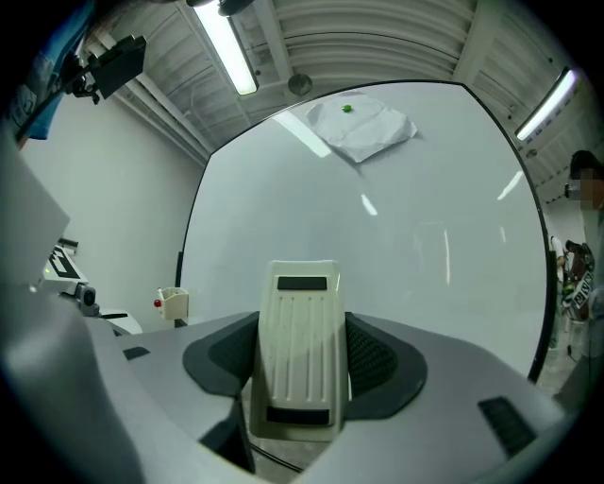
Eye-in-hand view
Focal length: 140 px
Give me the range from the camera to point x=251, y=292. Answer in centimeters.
Roughly 32.0 centimeters from the viewpoint.

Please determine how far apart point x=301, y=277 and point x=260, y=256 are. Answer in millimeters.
It comes to 247 millimeters.

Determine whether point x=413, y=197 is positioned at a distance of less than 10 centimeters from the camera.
no

